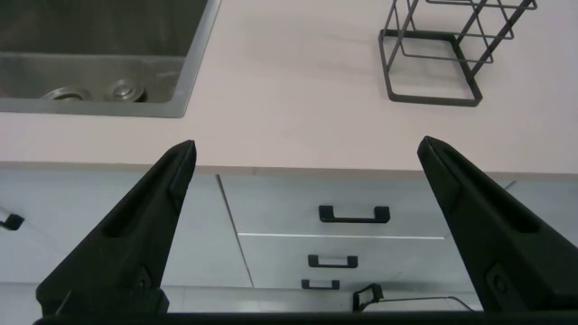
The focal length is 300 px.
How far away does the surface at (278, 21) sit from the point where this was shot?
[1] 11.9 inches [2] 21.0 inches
2
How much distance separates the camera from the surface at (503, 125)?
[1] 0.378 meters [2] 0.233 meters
1
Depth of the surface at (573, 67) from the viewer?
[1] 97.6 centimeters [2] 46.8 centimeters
2
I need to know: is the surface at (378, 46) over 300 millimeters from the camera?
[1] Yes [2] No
1
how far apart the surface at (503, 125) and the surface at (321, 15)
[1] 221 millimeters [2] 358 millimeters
2
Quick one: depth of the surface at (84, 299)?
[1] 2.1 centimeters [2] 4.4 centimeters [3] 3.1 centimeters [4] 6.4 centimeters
4
